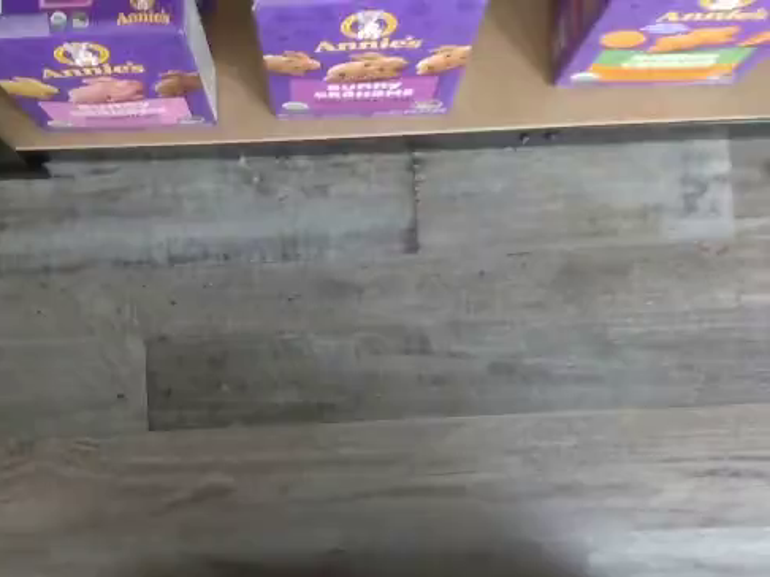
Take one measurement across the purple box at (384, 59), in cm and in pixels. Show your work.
Physical size ≈ 13.6 cm
Edges: (265, 59), (468, 59)
Size in pixels = 468 − 265 = 203 px
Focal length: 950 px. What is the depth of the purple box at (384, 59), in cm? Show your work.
Depth = focal length × physical size / size in pixels = 950 × 13.6 / 203 = 63.6 cm
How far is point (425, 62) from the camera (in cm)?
64.8
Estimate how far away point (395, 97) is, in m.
0.710
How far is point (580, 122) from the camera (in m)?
0.754
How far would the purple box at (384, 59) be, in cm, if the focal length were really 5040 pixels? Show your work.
Depth = focal length × physical size / size in pixels = 5040 × 13.6 / 203 = 337.7 cm
